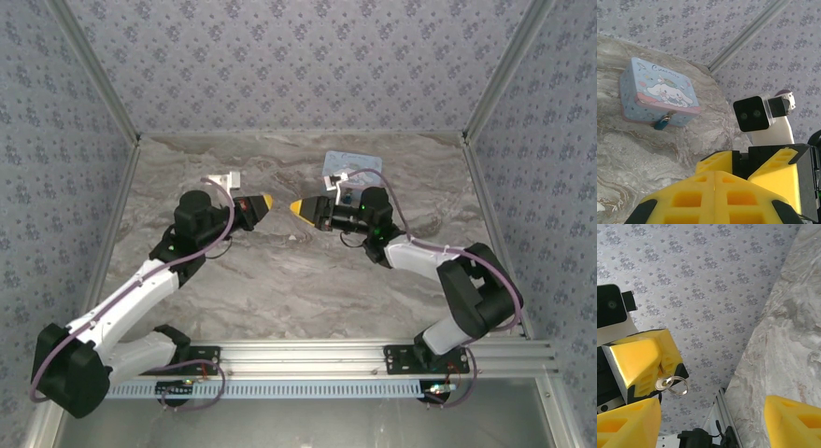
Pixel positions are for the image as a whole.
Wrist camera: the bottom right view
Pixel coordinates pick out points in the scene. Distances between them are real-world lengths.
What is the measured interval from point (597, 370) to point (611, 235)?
1.961ft

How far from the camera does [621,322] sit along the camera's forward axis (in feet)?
0.654

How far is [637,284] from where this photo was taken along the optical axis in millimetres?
634

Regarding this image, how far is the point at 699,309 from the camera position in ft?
2.219

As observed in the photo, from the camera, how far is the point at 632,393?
14.4 cm

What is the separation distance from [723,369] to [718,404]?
13.8 centimetres

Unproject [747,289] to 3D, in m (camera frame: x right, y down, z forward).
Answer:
(0.144, -0.172, 0.680)

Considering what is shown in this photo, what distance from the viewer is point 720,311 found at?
0.686 meters

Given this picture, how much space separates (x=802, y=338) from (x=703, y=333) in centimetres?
37.9

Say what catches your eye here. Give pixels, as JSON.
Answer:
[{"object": "key", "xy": [672, 384]}]

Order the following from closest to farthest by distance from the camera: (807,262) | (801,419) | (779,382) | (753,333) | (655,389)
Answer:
(801,419) → (655,389) → (779,382) → (807,262) → (753,333)

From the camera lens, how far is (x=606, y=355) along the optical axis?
6.49 inches

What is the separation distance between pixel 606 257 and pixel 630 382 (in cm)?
62.9

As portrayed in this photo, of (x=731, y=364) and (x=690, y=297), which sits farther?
(x=731, y=364)

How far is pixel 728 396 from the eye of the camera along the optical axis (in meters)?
0.645

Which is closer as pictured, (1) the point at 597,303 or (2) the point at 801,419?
(2) the point at 801,419

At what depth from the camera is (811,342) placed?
359 mm

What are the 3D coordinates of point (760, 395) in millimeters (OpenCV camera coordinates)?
(131, 151, 460)
